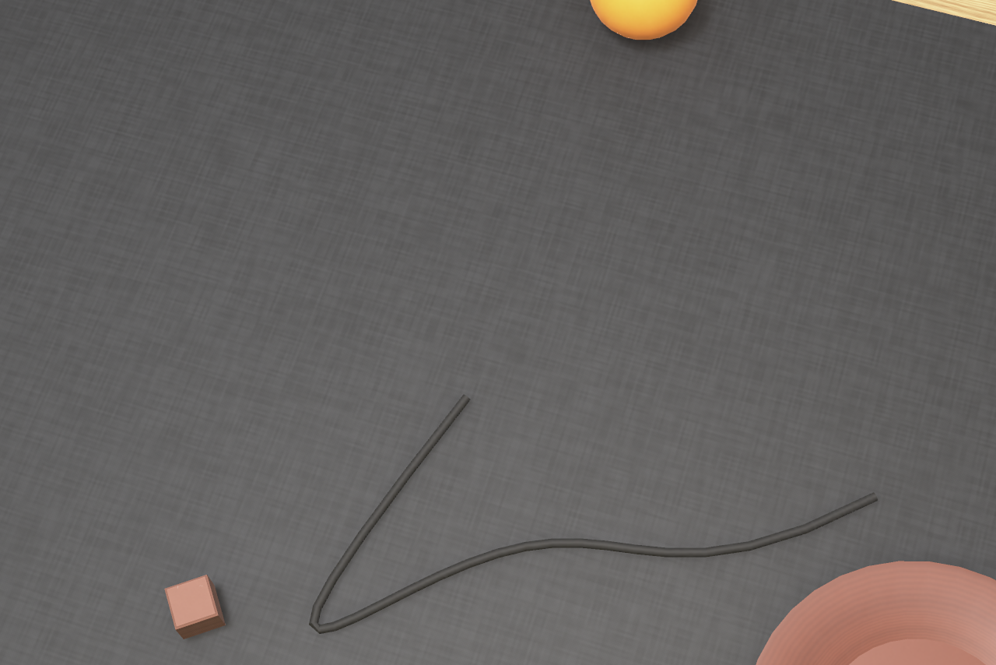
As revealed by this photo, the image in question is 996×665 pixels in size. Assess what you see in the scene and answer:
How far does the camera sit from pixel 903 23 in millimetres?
1274

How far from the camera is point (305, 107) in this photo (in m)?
1.26

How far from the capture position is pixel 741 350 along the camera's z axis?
1177 millimetres

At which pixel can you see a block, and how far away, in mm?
(194, 606), 1093 mm

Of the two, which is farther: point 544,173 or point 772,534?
point 544,173

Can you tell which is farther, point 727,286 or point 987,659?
point 727,286

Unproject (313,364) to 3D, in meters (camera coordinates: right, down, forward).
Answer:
(-0.124, 0.021, 1.185)

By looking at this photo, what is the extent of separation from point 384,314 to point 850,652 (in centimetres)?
37.8

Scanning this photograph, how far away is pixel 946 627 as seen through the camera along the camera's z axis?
1.09m

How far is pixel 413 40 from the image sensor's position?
128.4 centimetres

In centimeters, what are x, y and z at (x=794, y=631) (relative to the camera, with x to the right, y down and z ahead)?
(18.3, 18.4, 108.6)

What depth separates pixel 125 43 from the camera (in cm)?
129.3

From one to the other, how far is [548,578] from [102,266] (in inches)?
14.98

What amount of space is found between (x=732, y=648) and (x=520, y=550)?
0.480 feet

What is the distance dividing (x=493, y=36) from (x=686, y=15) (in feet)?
0.47

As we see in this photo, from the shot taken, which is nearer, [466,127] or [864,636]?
[864,636]

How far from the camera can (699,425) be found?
3.795 feet

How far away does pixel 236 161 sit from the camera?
1250 mm
